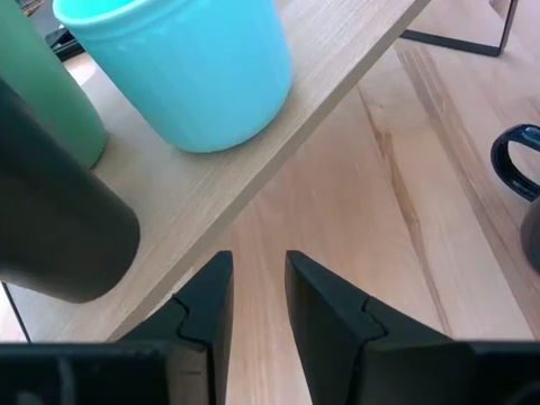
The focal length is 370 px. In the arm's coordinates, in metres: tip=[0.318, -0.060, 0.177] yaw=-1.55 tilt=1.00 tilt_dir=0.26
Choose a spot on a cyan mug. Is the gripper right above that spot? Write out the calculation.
Cyan mug: at (190, 54)
Spot straight below the gripper: (336, 375)
Offset right in the picture ~ -0.014 m
Offset up in the picture ~ 0.076 m
Picture right, in the arm's axes = (cos(yaw), sin(yaw)) = (cos(-1.55), sin(-1.55)) = (0.021, -1.000)
Picture up, in the arm's axes = (-sin(yaw), cos(yaw)) = (1.000, 0.021)
Move = offset right * picture right + offset up * picture up = -0.014 * (0.021, -1.000) + 0.076 * (1.000, 0.021) = (0.076, 0.016) m
Goal = tip + move = (0.318, -0.060) + (0.076, 0.016) = (0.394, -0.044) m
Length of the move = sqrt(0.076**2 + 0.016**2) = 0.078 m
Lined up (within 0.02 m)? 0.078 >= 0.02, so no
